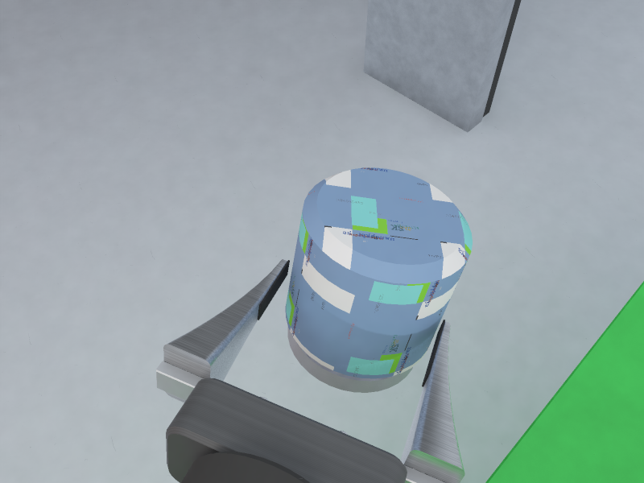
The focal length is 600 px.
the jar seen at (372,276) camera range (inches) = 10.2
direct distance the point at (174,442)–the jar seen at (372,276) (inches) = 4.1
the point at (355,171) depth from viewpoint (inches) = 12.1
